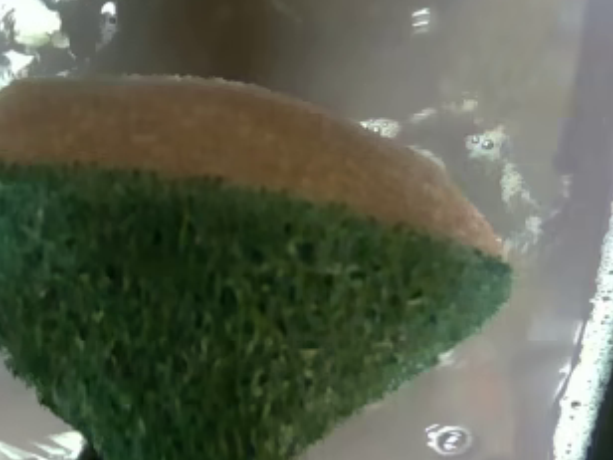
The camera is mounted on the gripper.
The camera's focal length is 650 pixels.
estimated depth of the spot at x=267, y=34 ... 11.8 centimetres.
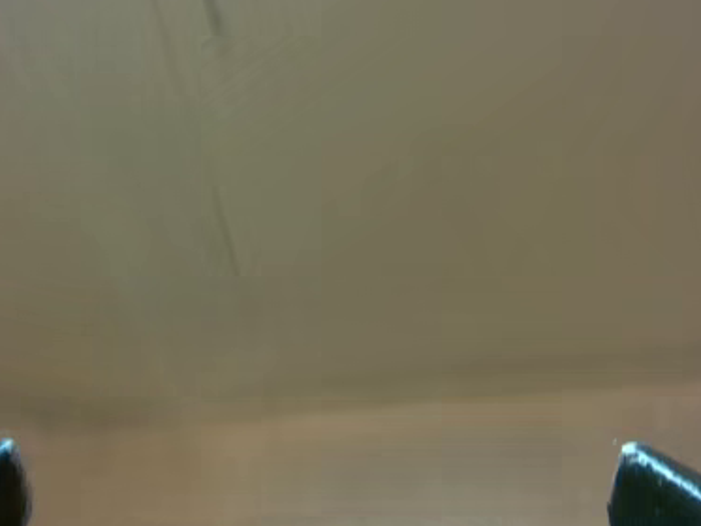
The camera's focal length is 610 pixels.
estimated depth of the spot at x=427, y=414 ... 86.7 centimetres.
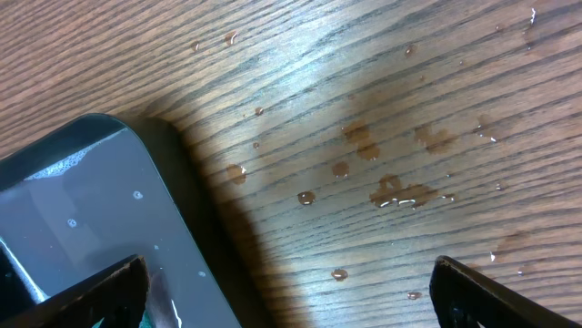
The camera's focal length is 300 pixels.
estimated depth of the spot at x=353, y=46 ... 14.8 centimetres.
